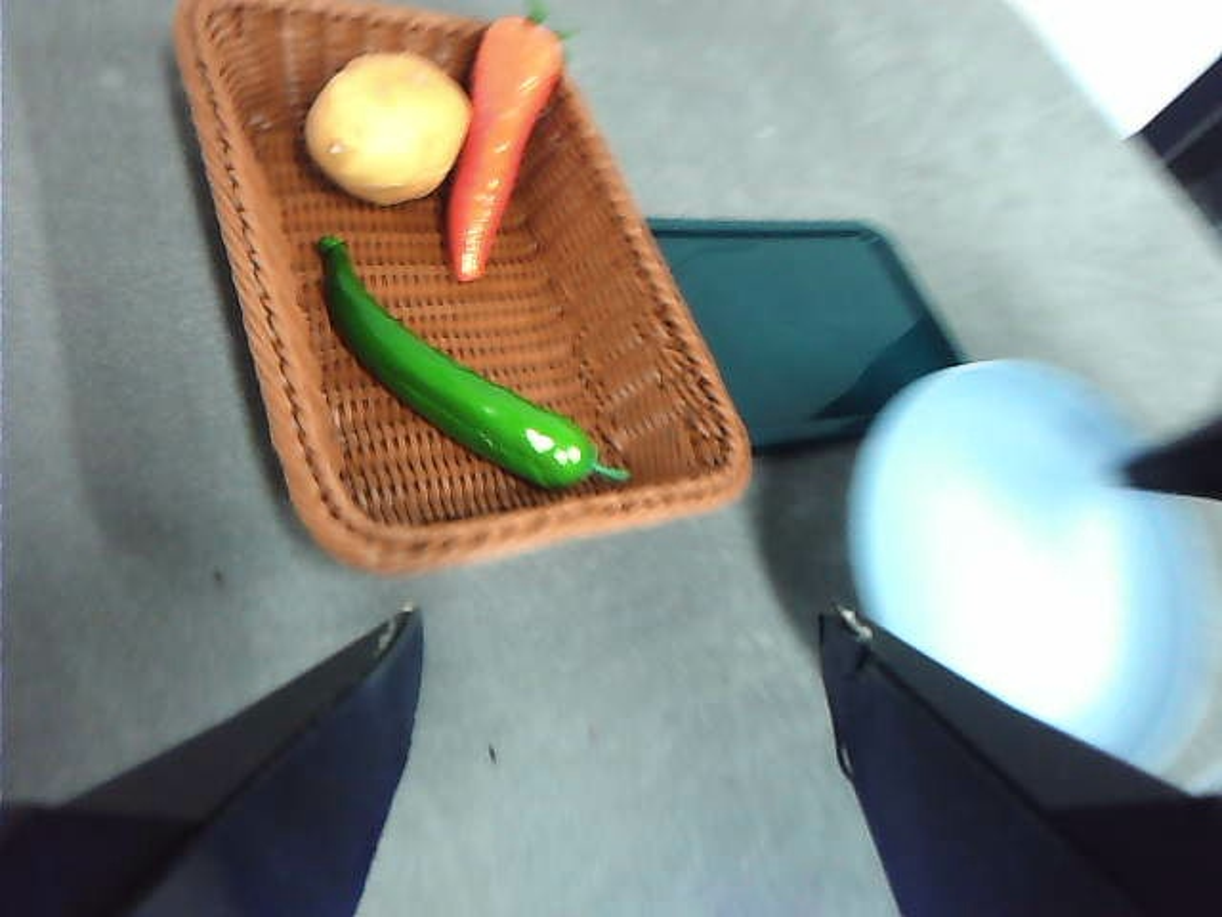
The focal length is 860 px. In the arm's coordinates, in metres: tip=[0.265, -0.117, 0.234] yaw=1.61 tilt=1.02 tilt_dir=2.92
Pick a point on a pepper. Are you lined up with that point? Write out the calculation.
Pepper: at (455, 390)
Going straight down, the gripper lands at: (375, 881)
Offset right in the picture: about -0.004 m
Offset up in the picture: about 0.178 m
Picture right, in the arm's axes = (cos(yaw), sin(yaw)) = (cos(1.61), sin(1.61)) = (-0.039, 0.999)
Picture up, in the arm's axes = (-sin(yaw), cos(yaw)) = (-0.999, -0.039)
Move = offset right * picture right + offset up * picture up = -0.004 * (-0.039, 0.999) + 0.178 * (-0.999, -0.039) = (-0.178, -0.011) m
Goal = tip + move = (0.265, -0.117) + (-0.178, -0.011) = (0.087, -0.128) m
Length of the move = sqrt((-0.178)^2 + (-0.011)^2) = 0.178 m
Lined up (within 0.02 m)? 0.178 >= 0.02, so no
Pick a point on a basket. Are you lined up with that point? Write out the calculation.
Basket: at (306, 438)
Going straight down, the gripper lands at: (375, 881)
Offset right in the picture: about -0.055 m
Offset up in the picture: about 0.127 m
Picture right, in the arm's axes = (cos(yaw), sin(yaw)) = (cos(1.61), sin(1.61)) = (-0.039, 0.999)
Picture up, in the arm's axes = (-sin(yaw), cos(yaw)) = (-0.999, -0.039)
Move = offset right * picture right + offset up * picture up = -0.055 * (-0.039, 0.999) + 0.127 * (-0.999, -0.039) = (-0.125, -0.060) m
Goal = tip + move = (0.265, -0.117) + (-0.125, -0.060) = (0.140, -0.177) m
Length of the move = sqrt((-0.125)^2 + (-0.060)^2) = 0.139 m
Lined up (within 0.02 m)? 0.139 >= 0.02, so no
